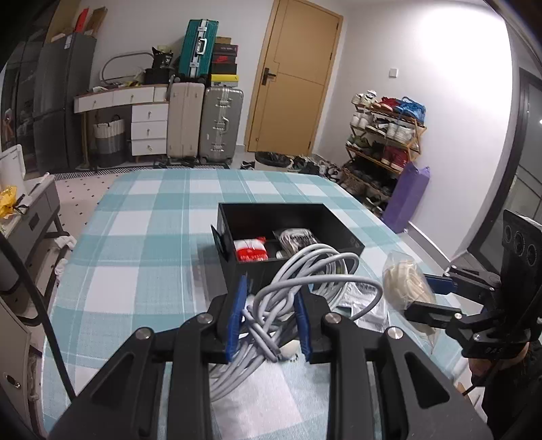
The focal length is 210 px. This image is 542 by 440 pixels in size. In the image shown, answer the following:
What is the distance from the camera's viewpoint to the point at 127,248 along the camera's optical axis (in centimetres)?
26.0

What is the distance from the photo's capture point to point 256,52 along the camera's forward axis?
1.674 metres

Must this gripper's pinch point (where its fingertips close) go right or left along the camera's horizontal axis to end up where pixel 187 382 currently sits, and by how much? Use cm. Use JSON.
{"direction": "left", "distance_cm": 2.4}

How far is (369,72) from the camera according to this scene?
1555 mm

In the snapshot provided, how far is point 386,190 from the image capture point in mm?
1408

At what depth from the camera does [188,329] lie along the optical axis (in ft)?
0.229

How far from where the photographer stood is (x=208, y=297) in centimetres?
23.3

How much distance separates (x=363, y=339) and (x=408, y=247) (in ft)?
1.539

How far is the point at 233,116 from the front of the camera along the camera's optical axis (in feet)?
5.360

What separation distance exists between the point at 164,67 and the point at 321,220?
1.873 metres

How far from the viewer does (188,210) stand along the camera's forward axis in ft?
1.246

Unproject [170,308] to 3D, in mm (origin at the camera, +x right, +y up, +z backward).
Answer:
(-115, -96, -206)

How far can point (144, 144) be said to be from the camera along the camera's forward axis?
151.1cm

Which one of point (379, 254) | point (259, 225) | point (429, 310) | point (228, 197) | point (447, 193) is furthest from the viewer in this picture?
point (447, 193)

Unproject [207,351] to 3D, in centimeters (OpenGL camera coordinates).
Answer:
(-2.3, -4.7, -6.5)

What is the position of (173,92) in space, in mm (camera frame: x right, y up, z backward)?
(-808, 1109, -1340)

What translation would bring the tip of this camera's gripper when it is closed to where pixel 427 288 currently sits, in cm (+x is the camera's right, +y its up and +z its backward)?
(13.7, -2.0, -0.6)

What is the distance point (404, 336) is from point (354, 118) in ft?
6.232

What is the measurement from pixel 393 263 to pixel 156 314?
0.248 m

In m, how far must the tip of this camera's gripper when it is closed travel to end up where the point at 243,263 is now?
0.070

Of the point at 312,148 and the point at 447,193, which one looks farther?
the point at 312,148

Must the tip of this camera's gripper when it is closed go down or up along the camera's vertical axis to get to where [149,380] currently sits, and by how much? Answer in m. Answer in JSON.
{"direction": "down", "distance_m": 0.018}

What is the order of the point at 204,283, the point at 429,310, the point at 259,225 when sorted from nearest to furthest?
1. the point at 429,310
2. the point at 204,283
3. the point at 259,225

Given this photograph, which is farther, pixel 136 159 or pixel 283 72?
pixel 283 72

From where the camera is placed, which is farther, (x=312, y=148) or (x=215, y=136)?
(x=312, y=148)

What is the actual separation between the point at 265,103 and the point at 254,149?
58.6 cm

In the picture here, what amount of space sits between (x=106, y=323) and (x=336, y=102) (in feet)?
9.034
